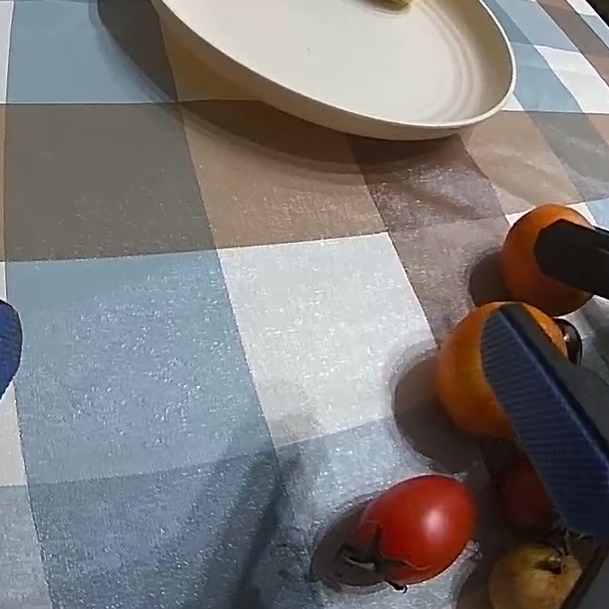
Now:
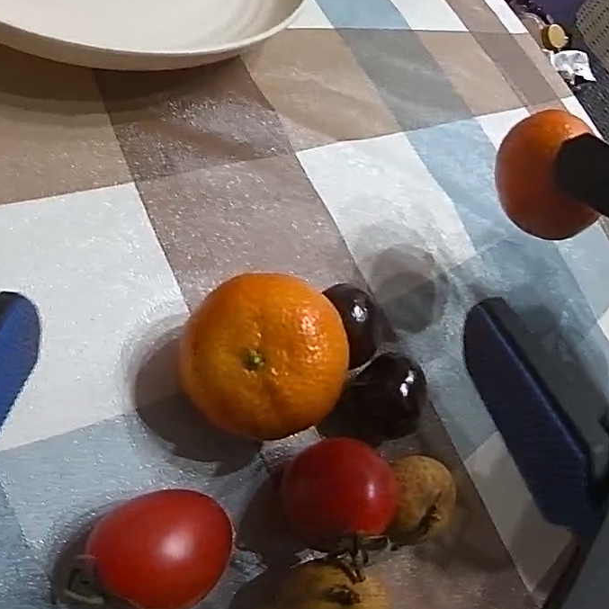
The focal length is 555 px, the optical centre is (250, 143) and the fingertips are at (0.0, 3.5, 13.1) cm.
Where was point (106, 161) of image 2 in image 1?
[365, 214]
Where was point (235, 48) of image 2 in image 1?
[460, 125]
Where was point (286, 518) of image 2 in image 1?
[505, 510]
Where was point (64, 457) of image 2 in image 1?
[344, 448]
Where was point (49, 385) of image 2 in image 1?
[329, 391]
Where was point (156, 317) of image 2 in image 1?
[409, 343]
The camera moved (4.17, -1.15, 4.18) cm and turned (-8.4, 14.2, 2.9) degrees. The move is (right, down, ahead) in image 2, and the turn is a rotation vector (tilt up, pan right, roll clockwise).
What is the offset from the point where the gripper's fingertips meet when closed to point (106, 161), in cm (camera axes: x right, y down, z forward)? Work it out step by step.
In image 1: (365, 214)
Lens distortion: small
Corrected for the turn = (365, 214) rotated by (8.4, -14.2, -2.9) degrees = (227, 129)
Shift in x = 227 - 106 = 121 px
Pixels from centre = 227 - 250 = -23 px
Depth = (focal length × move right - pixels from centre × move ahead) / shift = (555 × 4.17 - (-23) × 4.18) / 121 = (2314.35 - (-96.14)) / 121 = 2410.49 / 121 = 19.9 cm
Right of the camera = (x - centre x) × depth / focal length = (106 - 250) × 19.9 / 555 = -5.2 cm
Down from the camera = (y - centre y) × depth / focal length = (161 - 143) × 19.9 / 555 = 0.6 cm
From the fingertips = (right, down, depth) - fingertips = (-5.2, 0.6, 19.9) - (0.0, 3.5, 13.1) = (-5.2, -2.9, 6.8) cm
Is that point where the fingertips would close? no
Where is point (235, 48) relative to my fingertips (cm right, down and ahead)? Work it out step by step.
In image 1: (460, 125)
Lens distortion: too large to triangulate
Depth ≈ 20.9 cm
Right of the camera = (x - centre x) × depth / focal length = (235 - 250) × 20.9 / 555 = -0.6 cm
Down from the camera = (y - centre y) × depth / focal length = (48 - 143) × 20.9 / 555 = -3.6 cm
From the fingertips = (right, down, depth) - fingertips = (-0.6, -3.6, 20.9) - (0.0, 3.5, 13.1) = (-0.6, -7.1, 7.8) cm
Is that point where the fingertips would close? no
